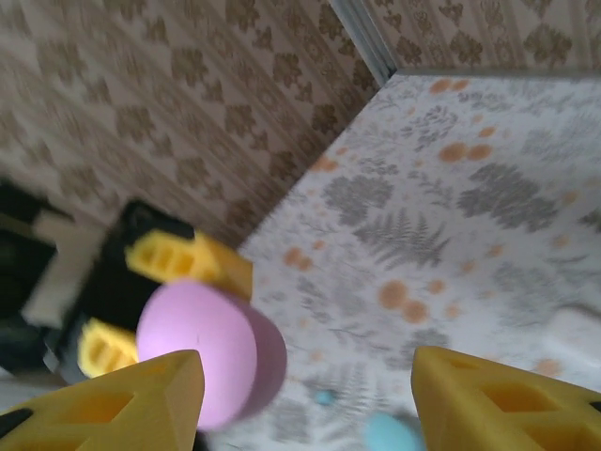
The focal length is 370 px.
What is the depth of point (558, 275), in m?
0.366
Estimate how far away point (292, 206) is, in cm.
72.6
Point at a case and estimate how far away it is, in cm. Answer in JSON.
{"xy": [208, 352], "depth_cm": 11.9}
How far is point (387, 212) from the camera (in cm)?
56.0
